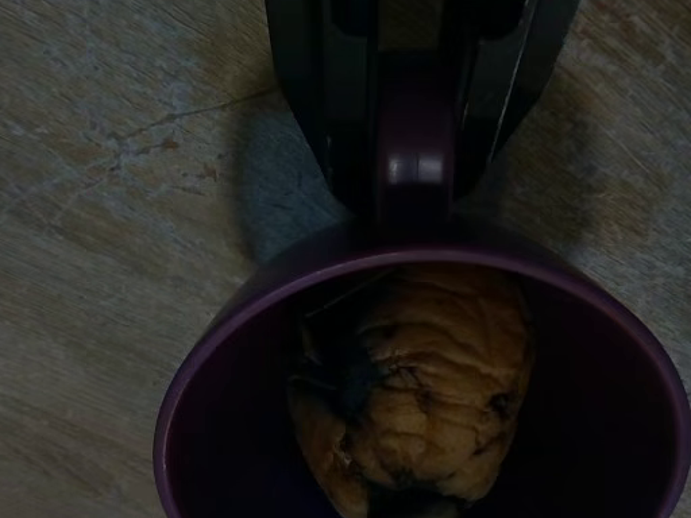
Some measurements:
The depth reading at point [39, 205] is 7 inches.
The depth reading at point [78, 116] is 6 inches.
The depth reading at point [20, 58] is 6 inches.
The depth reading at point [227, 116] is 6 inches.
